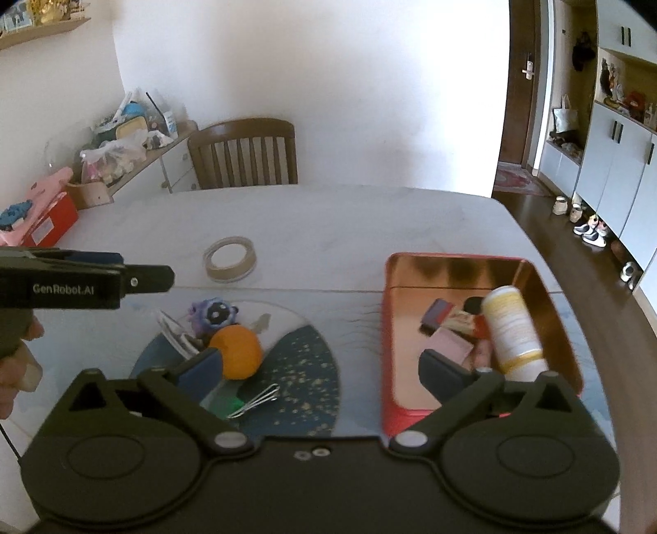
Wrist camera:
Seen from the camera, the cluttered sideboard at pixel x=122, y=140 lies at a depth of 29.2 inches.
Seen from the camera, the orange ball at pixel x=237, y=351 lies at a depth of 10.3 inches.
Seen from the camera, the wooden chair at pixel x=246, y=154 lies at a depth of 44.6 inches.
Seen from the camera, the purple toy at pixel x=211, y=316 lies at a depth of 11.8 inches.
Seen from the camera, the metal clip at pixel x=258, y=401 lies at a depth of 10.3 inches.
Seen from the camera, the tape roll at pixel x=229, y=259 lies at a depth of 16.1 inches.
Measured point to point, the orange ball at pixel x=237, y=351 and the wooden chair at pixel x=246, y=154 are 42.0 inches apart.
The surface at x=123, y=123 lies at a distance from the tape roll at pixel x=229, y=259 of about 36.2 inches.
